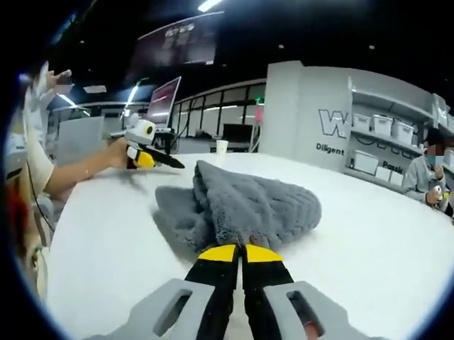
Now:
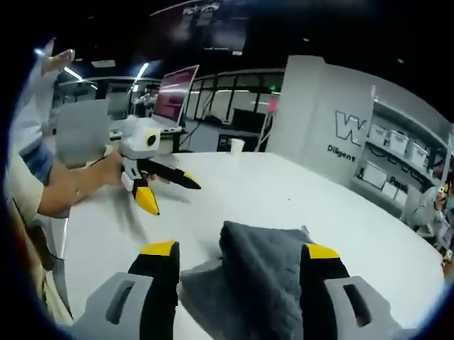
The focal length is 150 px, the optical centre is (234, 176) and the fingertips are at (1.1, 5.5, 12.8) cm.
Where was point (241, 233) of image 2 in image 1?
[211, 169]
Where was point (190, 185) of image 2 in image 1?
[176, 165]
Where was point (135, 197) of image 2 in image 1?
[137, 161]
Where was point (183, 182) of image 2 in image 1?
[171, 162]
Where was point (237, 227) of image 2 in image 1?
[209, 166]
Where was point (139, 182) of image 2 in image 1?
[141, 150]
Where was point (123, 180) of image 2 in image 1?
[128, 152]
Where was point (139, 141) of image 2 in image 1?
[140, 129]
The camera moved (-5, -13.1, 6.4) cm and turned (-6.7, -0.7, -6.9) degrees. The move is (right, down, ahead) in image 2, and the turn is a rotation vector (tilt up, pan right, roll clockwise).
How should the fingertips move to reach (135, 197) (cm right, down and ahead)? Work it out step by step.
In image 1: (137, 161)
Lens distortion: too large to triangulate
Depth: about 20.3 cm
Right of the camera: about -16.2 cm
Down from the camera: about 3.4 cm
Offset = (right, down, depth) - fingertips = (-16.2, 3.4, 20.3) - (1.1, 5.5, 12.8) = (-17.3, -2.1, 7.5) cm
Between the fingers? no
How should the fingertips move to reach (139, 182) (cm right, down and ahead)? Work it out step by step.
In image 1: (141, 150)
Lens distortion: too large to triangulate
Depth: about 20.9 cm
Right of the camera: about -15.5 cm
Down from the camera: about 1.0 cm
Offset = (right, down, depth) - fingertips = (-15.5, 1.0, 20.9) - (1.1, 5.5, 12.8) = (-16.6, -4.5, 8.1) cm
Between the fingers? no
